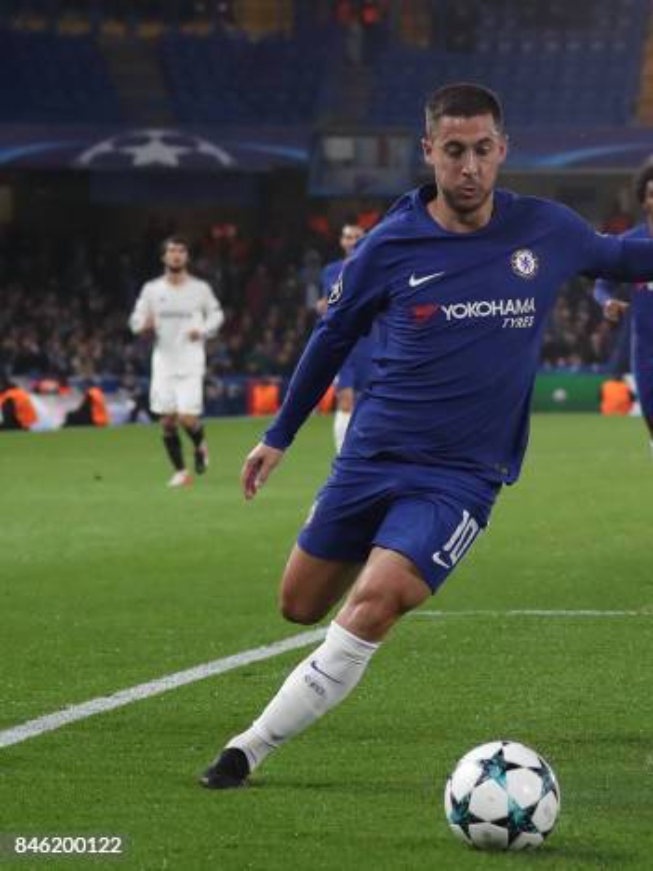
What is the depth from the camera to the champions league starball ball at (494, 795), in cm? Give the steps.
Edges: (442, 796), (560, 796)
True span across the line of sight ≈ 31.2 cm
Span in the image = 560 - 442 = 118 px
Focal length ≈ 2200 px
Distance from the camera = focal length × true span / span in the image = 2200 × 31.2 / 118 = 581.7 cm
